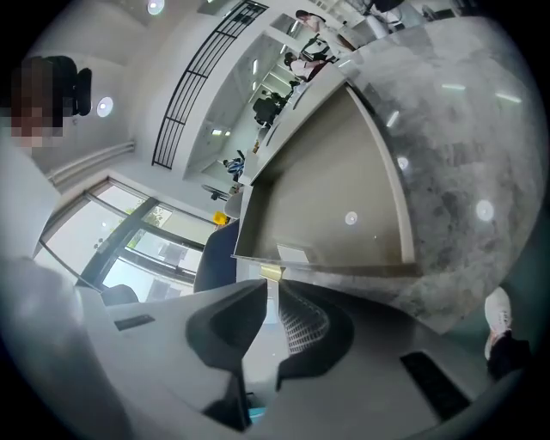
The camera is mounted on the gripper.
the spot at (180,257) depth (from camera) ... 2.19 meters
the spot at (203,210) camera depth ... 3.26 meters
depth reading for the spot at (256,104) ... 2.22 meters
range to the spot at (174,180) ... 3.35 meters
